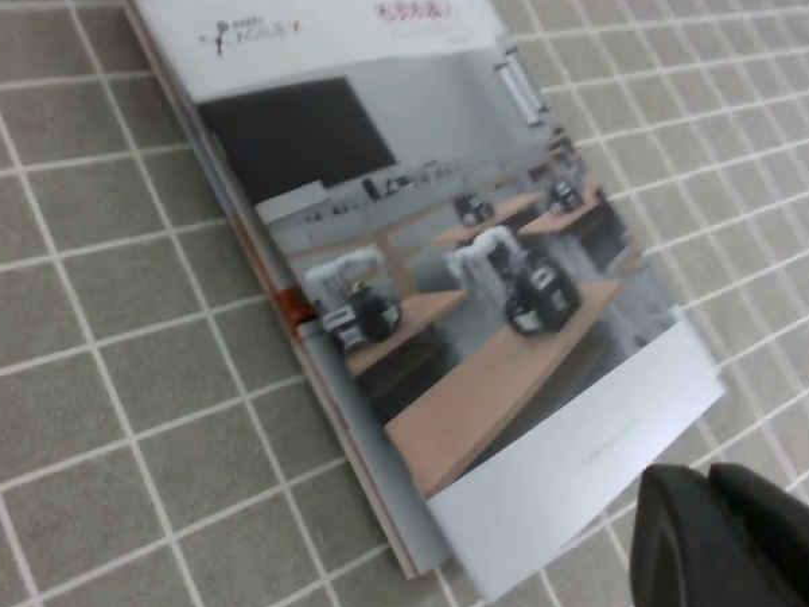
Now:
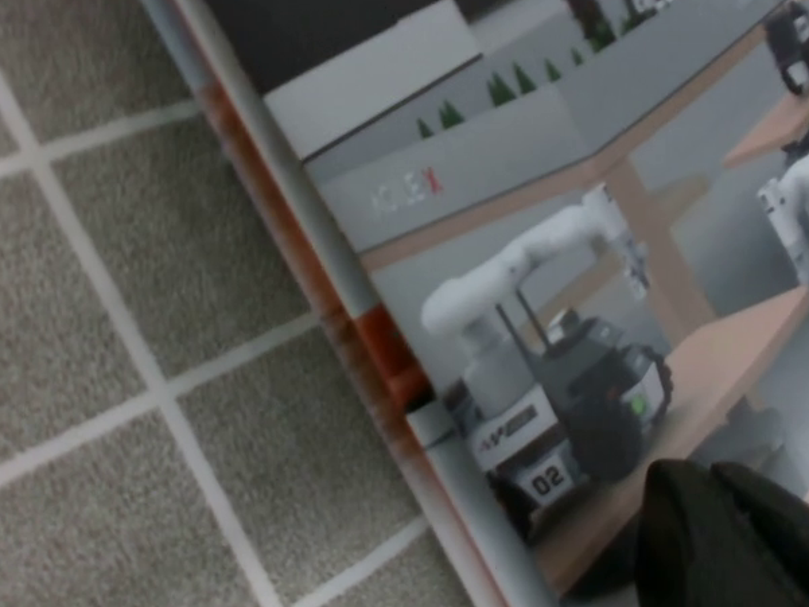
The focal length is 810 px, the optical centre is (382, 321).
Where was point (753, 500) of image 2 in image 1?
on the gripper
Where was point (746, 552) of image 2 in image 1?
on the gripper
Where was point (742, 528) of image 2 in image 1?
on the gripper
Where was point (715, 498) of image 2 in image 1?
on the gripper
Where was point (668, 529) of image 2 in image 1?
on the gripper
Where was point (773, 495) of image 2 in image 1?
on the gripper
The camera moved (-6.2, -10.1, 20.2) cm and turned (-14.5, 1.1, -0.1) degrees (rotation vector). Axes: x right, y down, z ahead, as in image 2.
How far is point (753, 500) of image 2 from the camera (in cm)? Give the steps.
Same point in image 1: it moves with the camera, so can't triangulate
Depth ~ 9.7 cm
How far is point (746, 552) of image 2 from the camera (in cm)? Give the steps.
Same point in image 1: it moves with the camera, so can't triangulate
Depth ~ 8.6 cm
